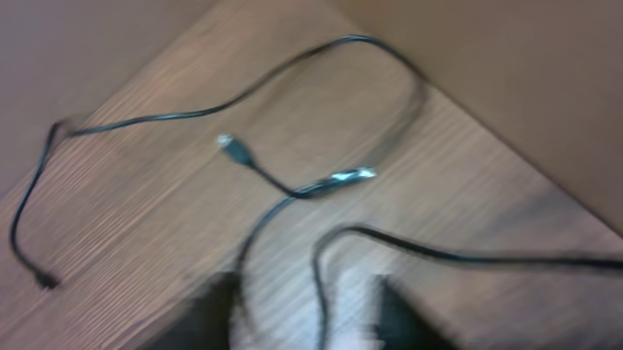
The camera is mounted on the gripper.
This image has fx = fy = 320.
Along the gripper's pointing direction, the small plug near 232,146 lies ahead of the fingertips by 21.5 cm.
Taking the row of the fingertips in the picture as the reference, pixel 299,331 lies below it.
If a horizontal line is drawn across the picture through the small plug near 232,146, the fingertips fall below it.
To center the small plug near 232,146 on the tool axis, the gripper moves 7.5 cm to the left and 3.2 cm down.
